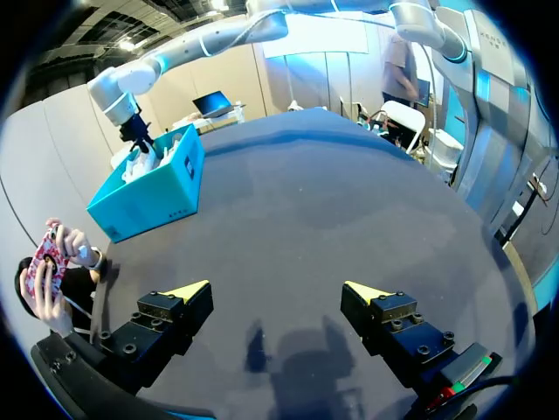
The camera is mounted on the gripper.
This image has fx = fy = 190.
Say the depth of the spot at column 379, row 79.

1681 millimetres

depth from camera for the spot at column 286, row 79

1782 millimetres

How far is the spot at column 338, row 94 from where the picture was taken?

1840 millimetres

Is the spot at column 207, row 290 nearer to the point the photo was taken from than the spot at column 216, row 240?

yes

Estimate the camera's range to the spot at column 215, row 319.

228 millimetres

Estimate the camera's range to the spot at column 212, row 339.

206 millimetres

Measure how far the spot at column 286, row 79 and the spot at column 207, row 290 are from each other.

2365 millimetres

